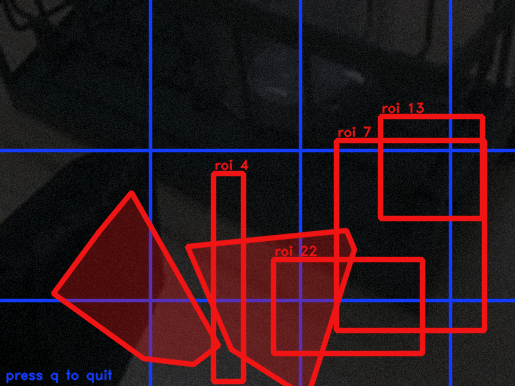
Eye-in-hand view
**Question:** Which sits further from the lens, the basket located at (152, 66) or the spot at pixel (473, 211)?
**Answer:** Farther: the basket located at (152, 66)

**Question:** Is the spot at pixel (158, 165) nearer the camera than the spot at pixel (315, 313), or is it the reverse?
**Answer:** The spot at pixel (315, 313) is nearer.

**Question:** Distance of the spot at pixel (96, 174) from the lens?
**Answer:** Approximately 8.7 centimetres.

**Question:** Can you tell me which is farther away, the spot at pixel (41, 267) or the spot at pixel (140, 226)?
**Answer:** Looks like the spot at pixel (140, 226).

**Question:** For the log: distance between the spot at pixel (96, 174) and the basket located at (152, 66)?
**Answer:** Best guess: 23.7 centimetres.

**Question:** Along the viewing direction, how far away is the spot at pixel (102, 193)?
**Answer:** Close to 8.2 centimetres.

